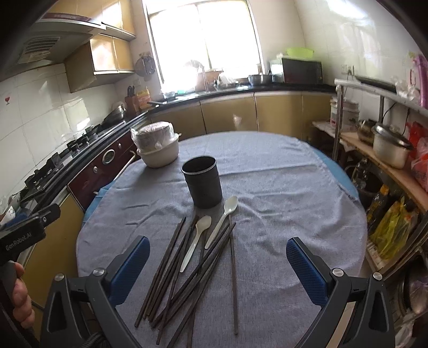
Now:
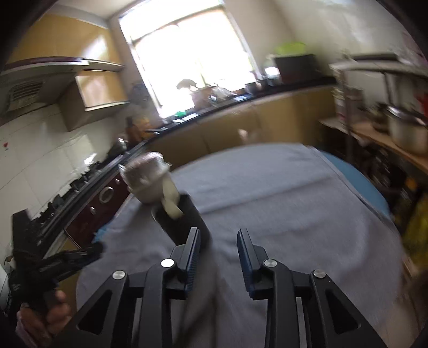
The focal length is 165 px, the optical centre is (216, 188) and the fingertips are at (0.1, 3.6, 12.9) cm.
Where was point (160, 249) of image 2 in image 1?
[174, 204]
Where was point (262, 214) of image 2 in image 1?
[262, 182]
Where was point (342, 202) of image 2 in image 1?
[325, 185]
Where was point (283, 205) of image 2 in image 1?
[278, 179]
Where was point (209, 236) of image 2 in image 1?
[221, 193]
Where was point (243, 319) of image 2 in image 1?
[253, 250]
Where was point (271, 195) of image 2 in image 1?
[269, 170]
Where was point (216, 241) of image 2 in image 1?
[226, 197]
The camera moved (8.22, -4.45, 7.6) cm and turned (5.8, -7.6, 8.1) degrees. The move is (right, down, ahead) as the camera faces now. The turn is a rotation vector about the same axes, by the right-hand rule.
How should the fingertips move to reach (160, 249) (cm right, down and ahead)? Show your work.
In image 1: (174, 204)
Lens distortion: too large to triangulate
Estimated depth: about 34.2 cm
Right of the camera: about -12.9 cm
Down from the camera: about 13.8 cm
Offset = (right, down, depth) - fingertips = (-12.9, 13.8, 34.2) - (0.1, 3.6, 12.9) = (-13.0, 10.2, 21.3) cm
Would the fingertips close on that exact spot? no
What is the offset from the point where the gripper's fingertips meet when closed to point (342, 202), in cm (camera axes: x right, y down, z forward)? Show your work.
In image 1: (325, 185)
Lens distortion: too large to triangulate
Estimated depth: about 24.6 cm
Right of the camera: about 24.1 cm
Down from the camera: about 2.6 cm
Offset = (right, down, depth) - fingertips = (24.1, 2.6, 24.6) - (0.1, 3.6, 12.9) = (24.0, -1.0, 11.7) cm
Would the fingertips close on that exact spot? no
